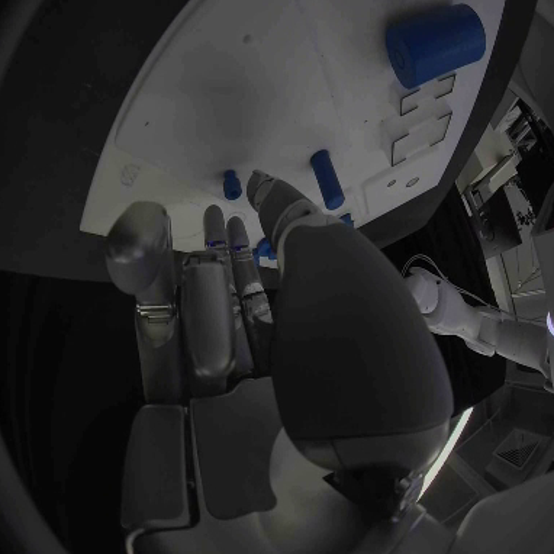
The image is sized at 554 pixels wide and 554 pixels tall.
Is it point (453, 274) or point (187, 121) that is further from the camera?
point (453, 274)

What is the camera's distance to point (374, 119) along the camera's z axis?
5.04 inches

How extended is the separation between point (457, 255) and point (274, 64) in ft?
5.339

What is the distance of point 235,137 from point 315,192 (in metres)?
0.109

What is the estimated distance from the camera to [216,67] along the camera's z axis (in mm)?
64

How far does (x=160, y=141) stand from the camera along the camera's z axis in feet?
0.279

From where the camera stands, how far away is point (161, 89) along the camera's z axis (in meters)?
0.062

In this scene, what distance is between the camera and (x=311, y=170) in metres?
0.155

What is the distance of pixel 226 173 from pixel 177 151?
37 mm

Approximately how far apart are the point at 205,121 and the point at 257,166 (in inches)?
2.01

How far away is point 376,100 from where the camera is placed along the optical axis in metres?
0.111

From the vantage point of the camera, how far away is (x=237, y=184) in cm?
12.5

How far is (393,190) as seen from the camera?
248 mm

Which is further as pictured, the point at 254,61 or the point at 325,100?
the point at 325,100

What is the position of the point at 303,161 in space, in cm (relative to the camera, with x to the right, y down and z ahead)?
(2.0, -7.2, 14.1)

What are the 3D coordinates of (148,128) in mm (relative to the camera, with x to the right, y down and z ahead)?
(-66, -58, 75)

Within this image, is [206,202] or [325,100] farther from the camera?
[206,202]

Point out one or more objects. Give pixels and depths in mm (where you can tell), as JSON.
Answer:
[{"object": "board", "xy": [309, 57], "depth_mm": 70}, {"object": "thick cylinder", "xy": [432, 42]}]
